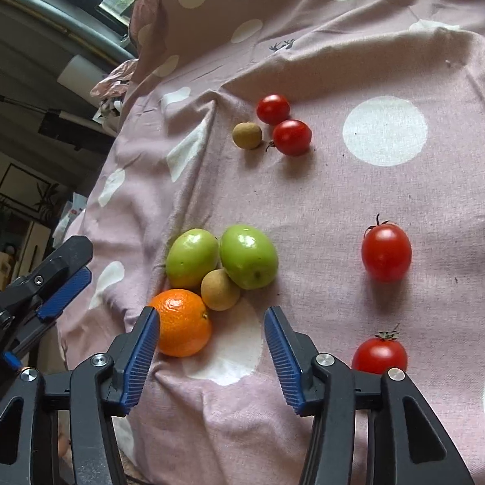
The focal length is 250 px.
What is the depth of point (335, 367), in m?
0.069
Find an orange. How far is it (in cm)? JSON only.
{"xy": [186, 328], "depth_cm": 14.4}
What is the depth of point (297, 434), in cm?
8.3
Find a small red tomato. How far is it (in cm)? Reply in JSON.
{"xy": [273, 109], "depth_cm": 18.9}
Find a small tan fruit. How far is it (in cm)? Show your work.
Location: (220, 294)
Edge pixels: (205, 276), (231, 307)
Apparent span = √((231 - 205)² + (307 - 276)²) = 40 px
Real span ≈ 2.6 cm
Depth = focal length · real span / apparent span = 250 · 2.6 / 40 = 16.2 cm
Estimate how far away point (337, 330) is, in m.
0.119
